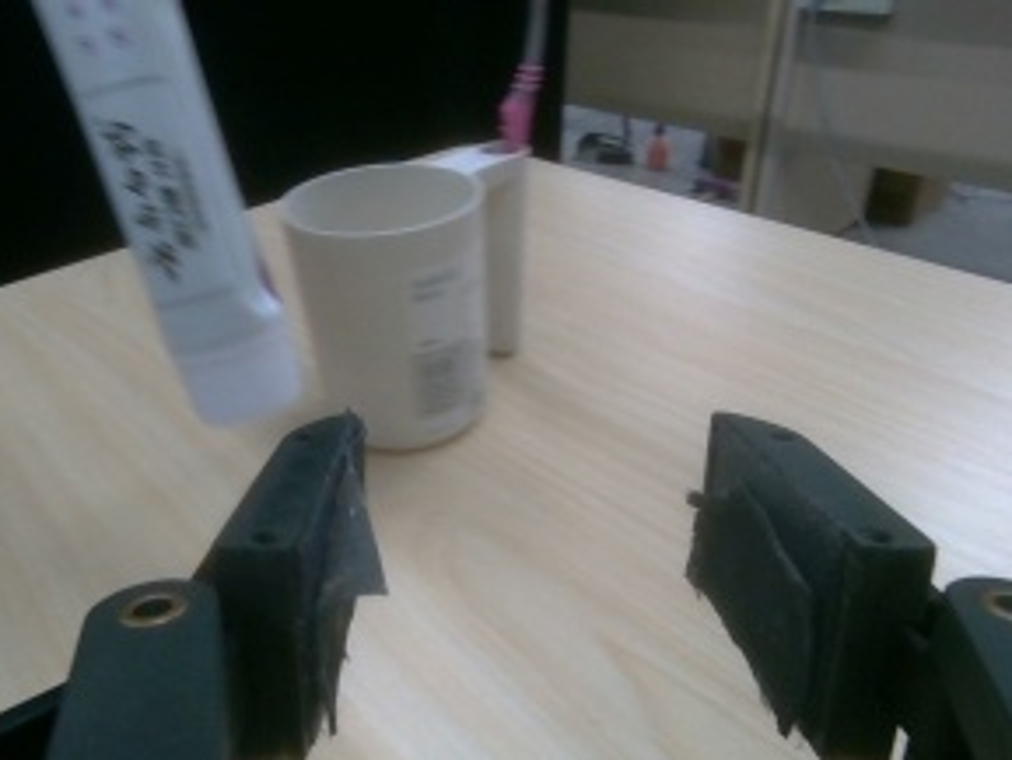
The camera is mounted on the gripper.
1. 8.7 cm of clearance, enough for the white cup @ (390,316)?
Yes.
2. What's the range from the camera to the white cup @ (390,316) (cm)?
About 27.3 cm.
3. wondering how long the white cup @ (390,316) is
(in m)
About 0.117 m.
